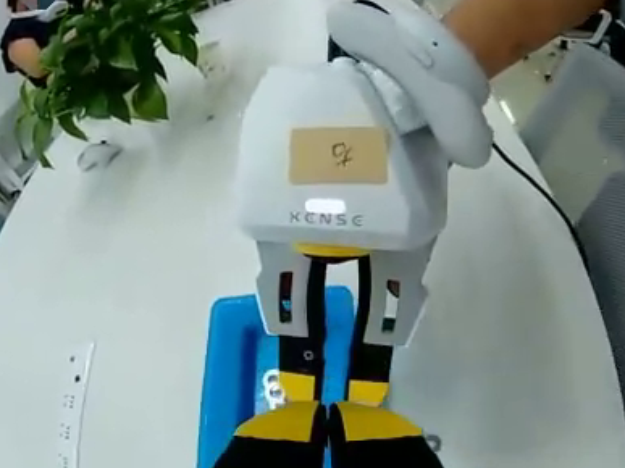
Distance, the container seen at (228, 378) to the surface at (251, 83) in inches? 22.4
What's the range from the camera to the surface at (524, 181) in inches? 13.5
Can you measure the surface at (335, 373) to the surface at (478, 226) in inches? 8.1
